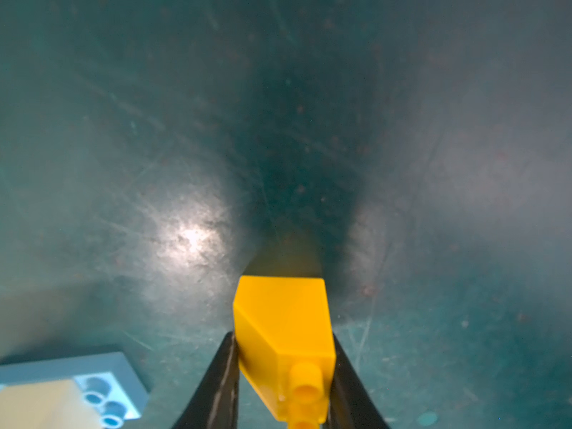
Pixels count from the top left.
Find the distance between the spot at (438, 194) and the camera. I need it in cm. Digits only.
8.3
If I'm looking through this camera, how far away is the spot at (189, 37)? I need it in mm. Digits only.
61
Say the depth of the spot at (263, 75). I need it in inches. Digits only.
2.6
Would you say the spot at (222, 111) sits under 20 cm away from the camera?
Yes
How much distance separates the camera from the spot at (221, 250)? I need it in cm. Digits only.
8.7
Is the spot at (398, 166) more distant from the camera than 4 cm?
Yes
